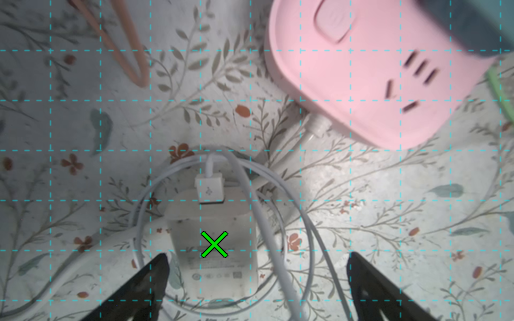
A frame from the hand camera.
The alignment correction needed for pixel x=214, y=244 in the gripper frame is 2 centimetres to the left and 1 centimetre up.
